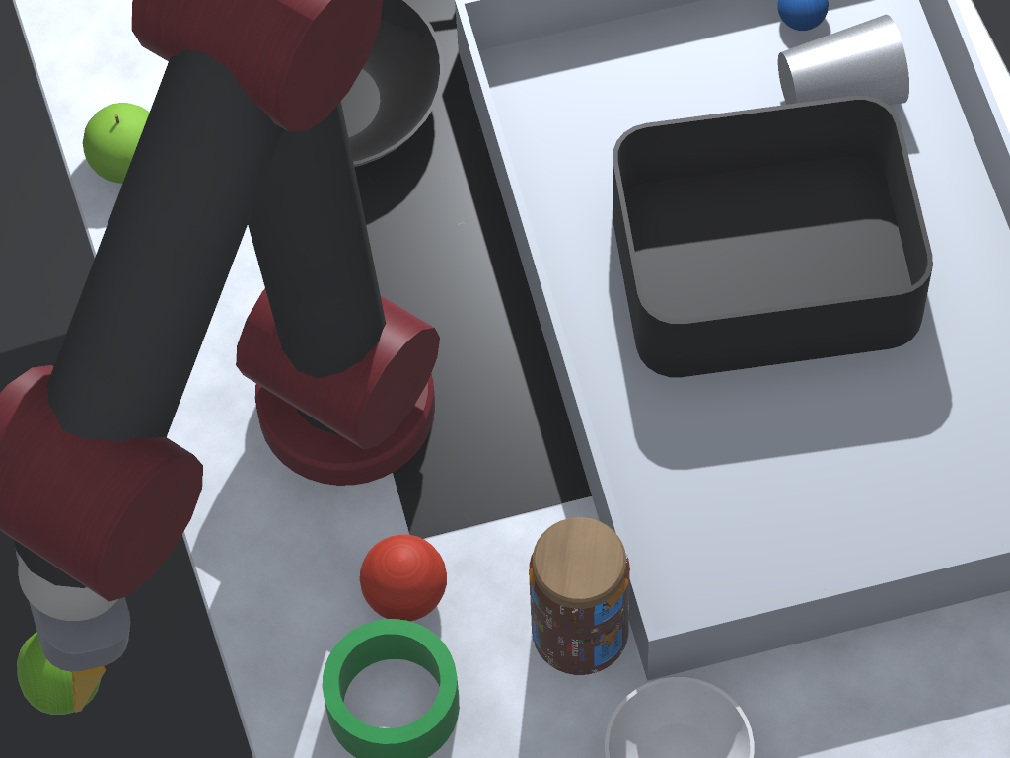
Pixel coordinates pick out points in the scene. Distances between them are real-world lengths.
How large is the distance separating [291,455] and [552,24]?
465mm

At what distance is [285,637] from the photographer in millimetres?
2288

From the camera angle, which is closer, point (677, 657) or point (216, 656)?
point (677, 657)

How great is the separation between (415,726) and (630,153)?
51.9 centimetres

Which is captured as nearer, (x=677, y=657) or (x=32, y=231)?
(x=677, y=657)

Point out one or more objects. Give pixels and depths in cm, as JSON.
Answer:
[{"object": "bin", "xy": [769, 236], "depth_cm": 243.9}, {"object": "jar", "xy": [579, 596], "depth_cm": 214.9}]

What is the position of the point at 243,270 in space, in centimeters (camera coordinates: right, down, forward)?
(-21.5, -8.9, 244.5)

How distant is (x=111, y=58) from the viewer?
8.363 ft

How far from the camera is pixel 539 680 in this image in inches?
89.16

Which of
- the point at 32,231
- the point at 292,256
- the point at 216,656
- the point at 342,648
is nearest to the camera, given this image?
the point at 292,256

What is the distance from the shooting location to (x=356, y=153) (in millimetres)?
2482

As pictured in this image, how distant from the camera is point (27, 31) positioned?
2.565 meters

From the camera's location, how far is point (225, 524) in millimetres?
2335

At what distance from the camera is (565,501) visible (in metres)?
2.335

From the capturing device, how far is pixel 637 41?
2538 mm

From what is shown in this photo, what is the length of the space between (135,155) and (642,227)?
67.2cm

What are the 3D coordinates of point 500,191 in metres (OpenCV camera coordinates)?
(-0.004, -0.155, 2.473)

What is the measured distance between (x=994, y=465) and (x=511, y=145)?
1.597ft
